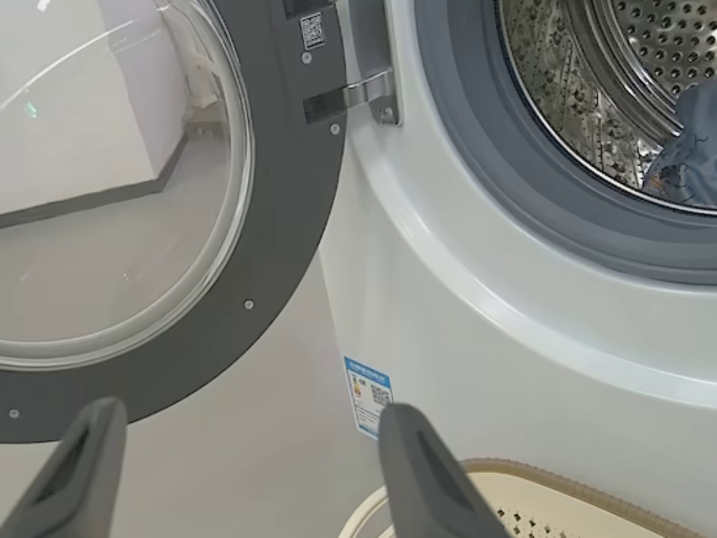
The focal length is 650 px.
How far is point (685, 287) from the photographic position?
1.374 feet

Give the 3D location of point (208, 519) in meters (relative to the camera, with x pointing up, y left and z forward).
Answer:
(-0.272, 0.160, 0.661)

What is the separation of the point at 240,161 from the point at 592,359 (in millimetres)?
277

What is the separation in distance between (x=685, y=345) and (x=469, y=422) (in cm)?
20.0

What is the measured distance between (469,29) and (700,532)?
1.218 ft

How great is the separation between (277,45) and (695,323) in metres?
0.309

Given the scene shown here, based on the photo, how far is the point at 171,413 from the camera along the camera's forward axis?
82.1 centimetres

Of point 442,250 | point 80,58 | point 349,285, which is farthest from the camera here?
point 349,285

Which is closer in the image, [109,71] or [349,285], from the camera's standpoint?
[109,71]

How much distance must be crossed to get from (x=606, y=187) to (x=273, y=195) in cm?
23.2

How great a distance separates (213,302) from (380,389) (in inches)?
9.62

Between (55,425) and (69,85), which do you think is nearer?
(69,85)

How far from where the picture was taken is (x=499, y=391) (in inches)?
21.08

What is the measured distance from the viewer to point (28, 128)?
357mm

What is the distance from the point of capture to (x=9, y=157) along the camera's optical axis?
1.172ft

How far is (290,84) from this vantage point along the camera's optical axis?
440mm

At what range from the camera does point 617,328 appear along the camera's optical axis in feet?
1.499

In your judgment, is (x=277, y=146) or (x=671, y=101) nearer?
(x=277, y=146)

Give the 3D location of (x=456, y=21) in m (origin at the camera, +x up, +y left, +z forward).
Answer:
(0.160, -0.061, 0.445)

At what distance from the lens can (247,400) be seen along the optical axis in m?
0.830

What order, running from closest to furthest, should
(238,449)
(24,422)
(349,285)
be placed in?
(24,422) → (349,285) → (238,449)

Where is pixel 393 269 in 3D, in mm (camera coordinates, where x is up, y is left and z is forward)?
(-2, -28, 552)

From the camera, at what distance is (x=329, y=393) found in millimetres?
824
